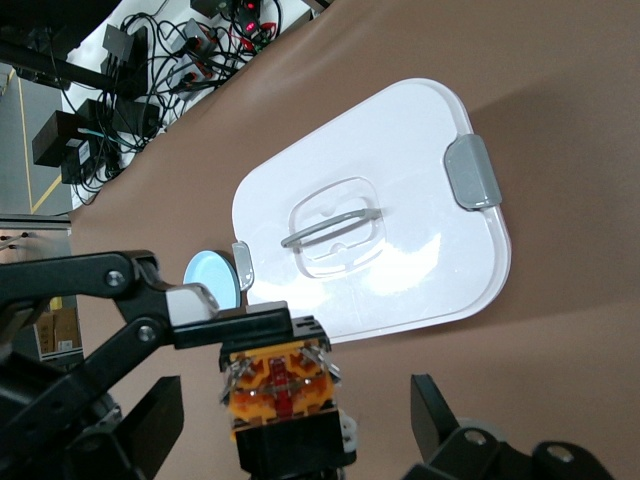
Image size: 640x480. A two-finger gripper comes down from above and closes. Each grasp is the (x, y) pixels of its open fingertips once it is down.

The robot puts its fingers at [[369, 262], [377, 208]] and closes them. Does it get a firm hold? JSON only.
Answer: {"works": false, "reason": "off_balance"}

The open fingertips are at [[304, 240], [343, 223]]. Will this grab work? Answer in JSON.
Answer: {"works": false, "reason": "too_narrow"}

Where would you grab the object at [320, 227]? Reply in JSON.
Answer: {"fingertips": [[325, 217], [331, 242]]}

